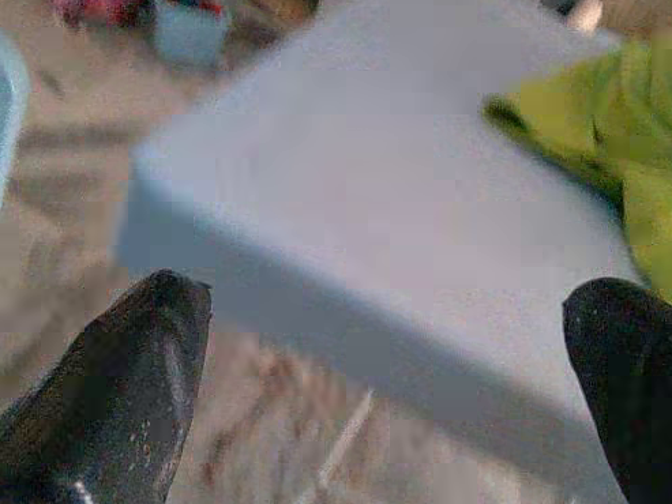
Of the surface at (491, 188) and the surface at (128, 322), the one in front from the camera's view is the surface at (128, 322).
The estimated depth of the surface at (639, 194) from the camera is 0.288 m.
Relative to the camera, the surface at (496, 412) sits at a depth of 0.172 m.
The distance between the camera and the surface at (311, 304) comes out to 0.171 m.
The camera is separated from the surface at (551, 173) by 0.297 m.
The distance of the surface at (303, 399) from the surface at (551, 173) is about 0.822 m.
